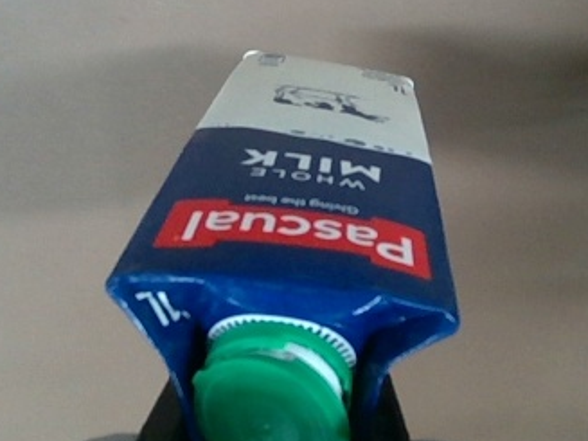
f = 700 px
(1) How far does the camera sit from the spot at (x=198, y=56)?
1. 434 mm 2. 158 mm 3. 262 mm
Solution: 1
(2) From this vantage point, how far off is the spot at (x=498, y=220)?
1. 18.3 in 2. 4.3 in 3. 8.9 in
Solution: 1
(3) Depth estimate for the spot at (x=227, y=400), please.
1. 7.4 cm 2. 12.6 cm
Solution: 2
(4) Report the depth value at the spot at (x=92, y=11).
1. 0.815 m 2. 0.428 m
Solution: 2
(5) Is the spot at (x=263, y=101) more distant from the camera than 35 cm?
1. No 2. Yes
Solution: 1
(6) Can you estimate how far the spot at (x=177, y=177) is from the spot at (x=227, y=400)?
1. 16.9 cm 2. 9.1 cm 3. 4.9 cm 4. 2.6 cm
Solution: 3
